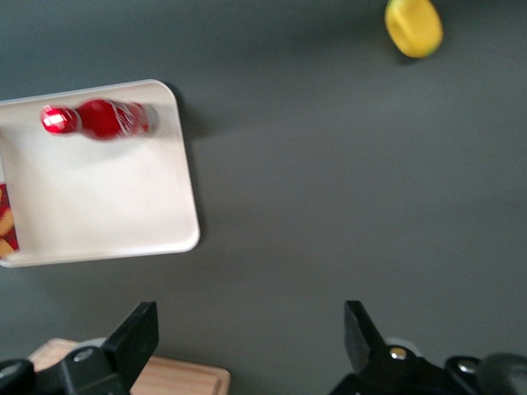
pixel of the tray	(x=108, y=206)
